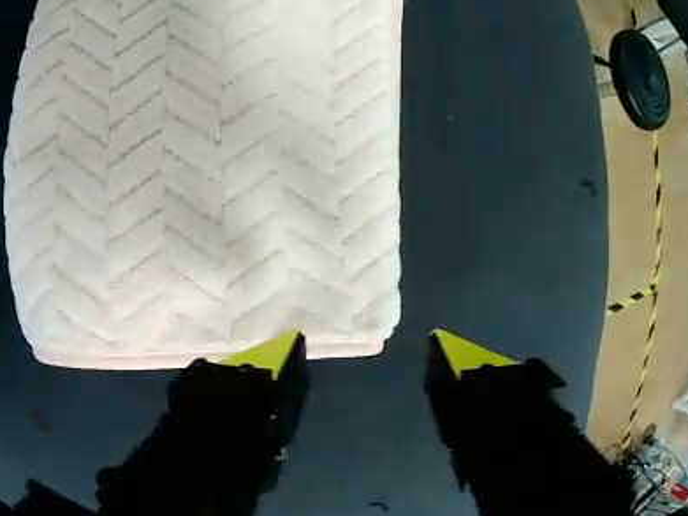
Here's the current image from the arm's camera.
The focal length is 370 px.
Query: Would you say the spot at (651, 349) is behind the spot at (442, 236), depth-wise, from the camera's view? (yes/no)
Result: yes
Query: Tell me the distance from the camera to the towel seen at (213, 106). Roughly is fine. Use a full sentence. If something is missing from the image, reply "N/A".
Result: From the viewpoint of this photo, the towel seen at (213, 106) is 0.16 m away.
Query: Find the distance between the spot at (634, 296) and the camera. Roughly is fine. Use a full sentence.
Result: In this image, the depth of the spot at (634, 296) is roughly 1.18 m.
